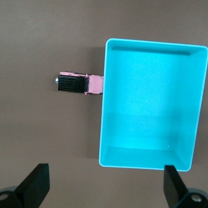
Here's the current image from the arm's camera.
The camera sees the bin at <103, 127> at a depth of 50.3 centimeters.
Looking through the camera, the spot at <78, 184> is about 64.0 centimeters away.
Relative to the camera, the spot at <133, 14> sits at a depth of 51.5 centimeters.
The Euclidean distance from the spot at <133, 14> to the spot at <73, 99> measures 29.2 centimeters.
